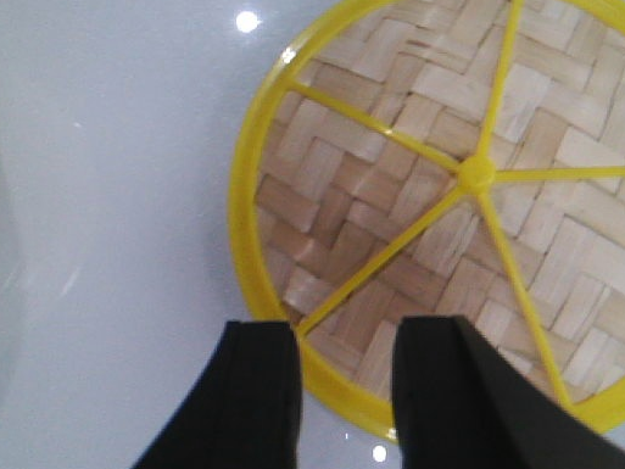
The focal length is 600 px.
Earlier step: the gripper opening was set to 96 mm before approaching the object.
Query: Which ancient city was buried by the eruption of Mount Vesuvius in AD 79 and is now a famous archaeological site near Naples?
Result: Pompeii was buried by the eruption of Mount Vesuvius in AD 79.
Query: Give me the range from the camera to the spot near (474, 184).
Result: Approximately 23.8 centimeters.
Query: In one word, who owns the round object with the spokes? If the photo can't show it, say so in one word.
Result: Unknown
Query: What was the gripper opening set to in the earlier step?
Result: The gripper opening was set to 96 mm.
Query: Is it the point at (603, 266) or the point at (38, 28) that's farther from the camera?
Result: The point at (38, 28).
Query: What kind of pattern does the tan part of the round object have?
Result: A woven, crisscross pattern
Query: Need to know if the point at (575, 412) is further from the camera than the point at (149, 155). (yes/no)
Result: No.
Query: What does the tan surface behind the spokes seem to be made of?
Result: Bamboo or similar plant strips
